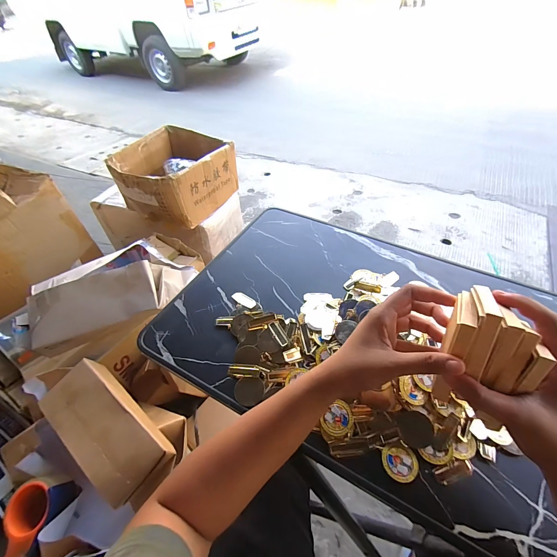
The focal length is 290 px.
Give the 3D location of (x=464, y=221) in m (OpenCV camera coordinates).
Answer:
(1.165, -0.360, 1.786)

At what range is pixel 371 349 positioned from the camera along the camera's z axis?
0.273 m

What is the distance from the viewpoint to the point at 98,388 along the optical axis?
60.1 centimetres

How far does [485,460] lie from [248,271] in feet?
1.310

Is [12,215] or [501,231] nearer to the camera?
[12,215]

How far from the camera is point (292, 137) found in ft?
8.597

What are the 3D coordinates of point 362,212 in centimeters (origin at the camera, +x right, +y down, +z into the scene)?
(56.0, -44.2, 190.4)

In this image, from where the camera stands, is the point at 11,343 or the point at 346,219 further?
the point at 346,219

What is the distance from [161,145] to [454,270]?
1.191 metres

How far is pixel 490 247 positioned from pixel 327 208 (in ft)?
3.202

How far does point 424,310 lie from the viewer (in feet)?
0.995

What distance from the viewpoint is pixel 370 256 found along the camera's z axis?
53.1 centimetres

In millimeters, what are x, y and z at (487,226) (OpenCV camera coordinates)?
(1282, -317, 1747)

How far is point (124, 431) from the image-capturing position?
563 millimetres

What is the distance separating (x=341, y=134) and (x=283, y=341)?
8.262 feet

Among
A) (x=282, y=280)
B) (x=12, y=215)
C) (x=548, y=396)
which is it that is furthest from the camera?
(x=12, y=215)

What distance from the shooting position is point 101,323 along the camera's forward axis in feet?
2.302

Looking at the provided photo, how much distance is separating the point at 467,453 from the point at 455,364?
0.499ft

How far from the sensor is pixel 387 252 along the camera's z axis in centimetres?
53.4

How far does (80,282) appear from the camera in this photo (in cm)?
68.6

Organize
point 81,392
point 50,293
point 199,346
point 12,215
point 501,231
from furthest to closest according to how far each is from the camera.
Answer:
point 501,231, point 12,215, point 50,293, point 81,392, point 199,346

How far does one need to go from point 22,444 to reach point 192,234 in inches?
30.82

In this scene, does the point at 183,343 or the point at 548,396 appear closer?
the point at 548,396
